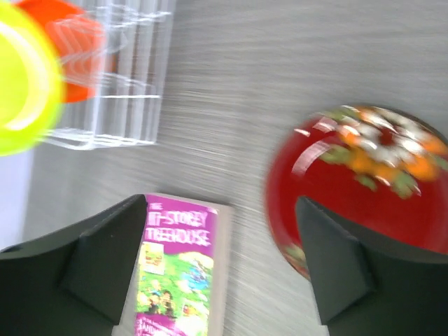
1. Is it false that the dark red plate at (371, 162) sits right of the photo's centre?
no
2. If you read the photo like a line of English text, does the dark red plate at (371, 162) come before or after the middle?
after
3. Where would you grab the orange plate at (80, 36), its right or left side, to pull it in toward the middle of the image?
right
